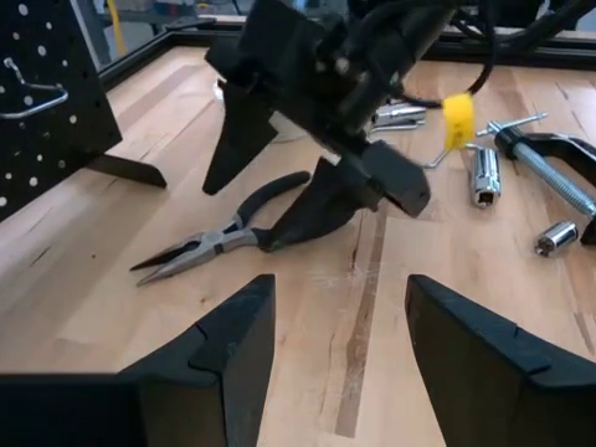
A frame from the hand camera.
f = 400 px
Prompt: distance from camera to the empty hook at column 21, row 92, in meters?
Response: Roughly 0.274 meters

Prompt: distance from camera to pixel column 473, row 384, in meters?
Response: Roughly 0.072 meters

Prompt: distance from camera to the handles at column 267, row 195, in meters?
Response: Roughly 0.318 meters

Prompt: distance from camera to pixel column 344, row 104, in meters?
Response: Roughly 0.243 meters

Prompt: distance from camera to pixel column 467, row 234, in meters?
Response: Roughly 0.285 meters

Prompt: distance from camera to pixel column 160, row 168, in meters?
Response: Roughly 0.365 meters

